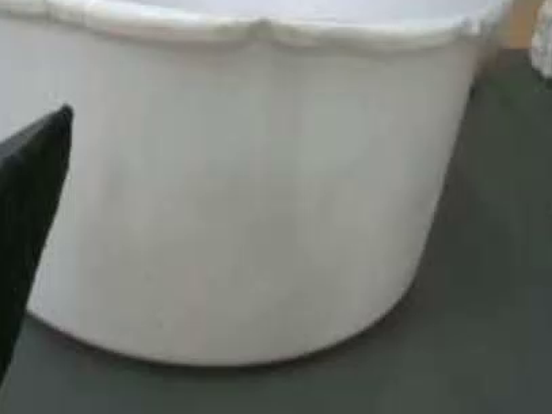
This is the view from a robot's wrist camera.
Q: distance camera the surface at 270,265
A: roughly 19.5cm
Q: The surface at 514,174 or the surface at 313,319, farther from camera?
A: the surface at 514,174
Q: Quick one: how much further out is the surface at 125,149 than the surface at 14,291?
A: roughly 6.8cm
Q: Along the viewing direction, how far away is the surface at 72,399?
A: roughly 20.0cm
